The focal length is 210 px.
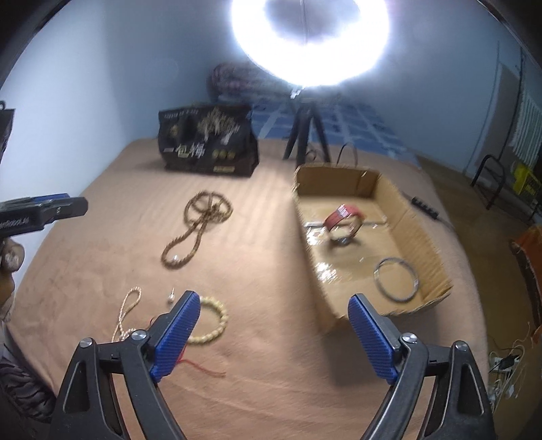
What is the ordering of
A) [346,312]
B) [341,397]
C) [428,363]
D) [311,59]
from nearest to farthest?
[428,363], [341,397], [346,312], [311,59]

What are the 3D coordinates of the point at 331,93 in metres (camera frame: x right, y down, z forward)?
(0.315, -0.759, 0.894)

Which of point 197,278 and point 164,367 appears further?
point 197,278

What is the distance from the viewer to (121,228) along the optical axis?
0.321 metres

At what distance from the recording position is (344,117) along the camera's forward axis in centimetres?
84.7

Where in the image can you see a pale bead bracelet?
(212,322)

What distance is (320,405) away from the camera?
16.0 centimetres

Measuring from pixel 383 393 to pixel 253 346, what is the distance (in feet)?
0.537

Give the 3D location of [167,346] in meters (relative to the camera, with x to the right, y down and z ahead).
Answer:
(-0.042, 0.045, 0.068)

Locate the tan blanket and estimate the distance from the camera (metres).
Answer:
[257,379], 0.181 metres

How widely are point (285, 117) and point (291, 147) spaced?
0.435 meters

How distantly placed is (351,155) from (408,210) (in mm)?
300

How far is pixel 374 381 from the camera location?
0.562 ft

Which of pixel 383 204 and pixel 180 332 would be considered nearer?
pixel 180 332

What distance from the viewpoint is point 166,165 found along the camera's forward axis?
0.469 meters

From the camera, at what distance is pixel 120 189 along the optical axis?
0.407 metres

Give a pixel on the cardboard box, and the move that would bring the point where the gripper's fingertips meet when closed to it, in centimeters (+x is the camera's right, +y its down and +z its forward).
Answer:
(417, 234), offset (21.2, -3.9, 12.6)

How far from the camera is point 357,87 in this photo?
3.817 ft

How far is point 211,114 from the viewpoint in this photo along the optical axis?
0.356 m

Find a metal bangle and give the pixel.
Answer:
[396, 279]

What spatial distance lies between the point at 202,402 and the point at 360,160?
0.596 metres

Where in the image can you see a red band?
[344,217]

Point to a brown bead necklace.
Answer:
(200, 230)
